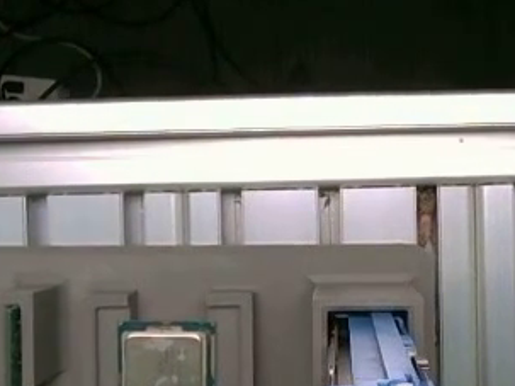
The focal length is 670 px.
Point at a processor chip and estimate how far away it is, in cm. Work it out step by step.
Position in the image: (165, 380)
Edge pixels: (121, 369), (211, 369)
Size in pixels = 211 − 121 = 90 px
Physical size ≈ 3.4 cm
Distance from the camera = focal length × physical size / size in pixels = 670 × 3.4 / 90 = 25.3 cm
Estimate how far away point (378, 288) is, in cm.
25.5
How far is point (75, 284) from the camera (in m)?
0.263
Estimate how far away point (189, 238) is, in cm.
27.3
